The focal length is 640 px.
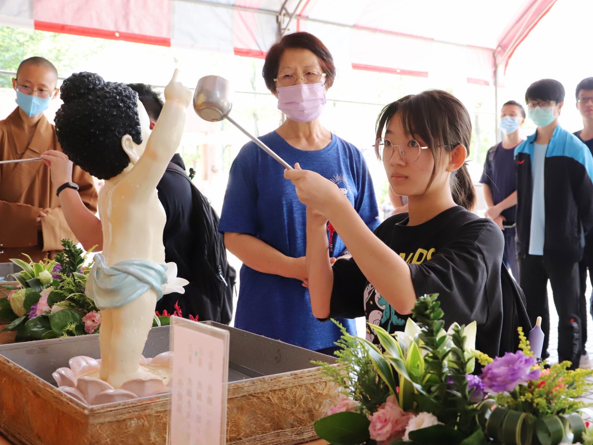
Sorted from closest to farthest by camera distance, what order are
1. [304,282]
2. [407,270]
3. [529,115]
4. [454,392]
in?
1. [454,392]
2. [407,270]
3. [304,282]
4. [529,115]

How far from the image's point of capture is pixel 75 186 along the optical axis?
5.47 ft

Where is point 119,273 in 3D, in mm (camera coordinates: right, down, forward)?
(-262, 76, 974)

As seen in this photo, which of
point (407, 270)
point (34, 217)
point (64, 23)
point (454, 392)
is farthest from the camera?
point (64, 23)

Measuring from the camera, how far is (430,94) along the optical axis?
1114mm

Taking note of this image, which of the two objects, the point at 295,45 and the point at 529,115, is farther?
the point at 529,115

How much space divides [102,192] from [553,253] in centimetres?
259

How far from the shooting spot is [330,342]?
1567mm

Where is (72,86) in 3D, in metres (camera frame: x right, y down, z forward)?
(-0.34, -0.20, 0.99)

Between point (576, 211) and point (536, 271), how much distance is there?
39 centimetres

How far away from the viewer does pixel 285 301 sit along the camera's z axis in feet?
5.01

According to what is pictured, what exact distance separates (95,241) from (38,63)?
901mm

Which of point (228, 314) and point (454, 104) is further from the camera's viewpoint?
point (228, 314)

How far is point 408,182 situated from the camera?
3.63 feet

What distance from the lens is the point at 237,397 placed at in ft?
2.77

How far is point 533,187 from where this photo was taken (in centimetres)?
315

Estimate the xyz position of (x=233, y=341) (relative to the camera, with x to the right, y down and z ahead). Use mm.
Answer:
(-115, 220, 1194)

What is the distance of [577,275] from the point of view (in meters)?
3.13

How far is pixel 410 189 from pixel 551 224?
2201mm

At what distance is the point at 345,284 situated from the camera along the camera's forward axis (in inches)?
47.4

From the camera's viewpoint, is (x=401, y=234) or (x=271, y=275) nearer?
(x=401, y=234)

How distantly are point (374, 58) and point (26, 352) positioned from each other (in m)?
4.33

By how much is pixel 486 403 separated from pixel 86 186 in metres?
1.92
